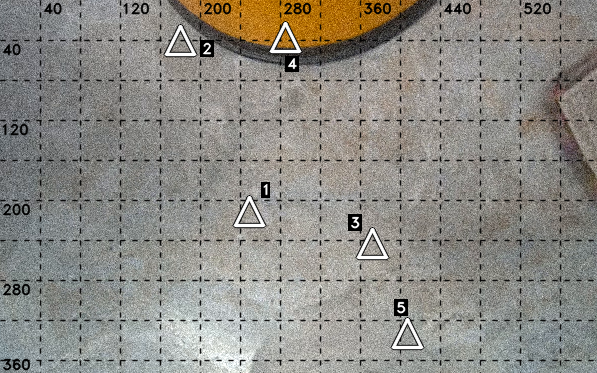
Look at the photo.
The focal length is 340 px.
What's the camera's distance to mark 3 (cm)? 21.4cm
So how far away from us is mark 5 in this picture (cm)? 19.0cm
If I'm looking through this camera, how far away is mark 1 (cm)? 23.4cm
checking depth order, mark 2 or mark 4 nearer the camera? mark 4
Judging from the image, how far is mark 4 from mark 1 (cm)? 10.4cm
